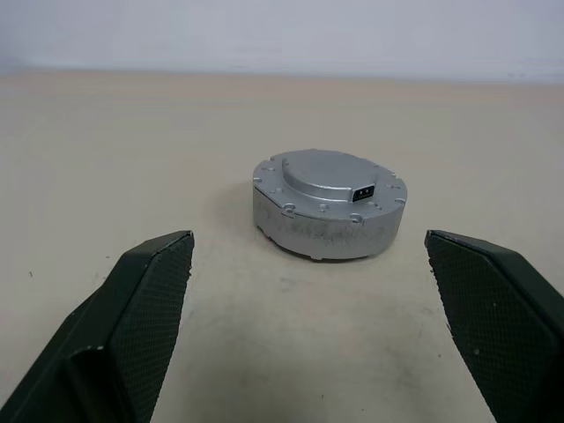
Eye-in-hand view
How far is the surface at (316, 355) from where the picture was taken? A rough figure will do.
~14 cm
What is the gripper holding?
Nothing; it is empty.
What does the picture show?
A round silver metal device with a small black connector sits on a pale tabletop, with two dark gripper fingers in the foreground.
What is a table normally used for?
It provides a flat surface for placing things on.
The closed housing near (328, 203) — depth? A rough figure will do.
~18 cm
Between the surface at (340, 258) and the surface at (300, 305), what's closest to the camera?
the surface at (300, 305)
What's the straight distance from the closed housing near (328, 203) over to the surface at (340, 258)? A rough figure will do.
~3 cm
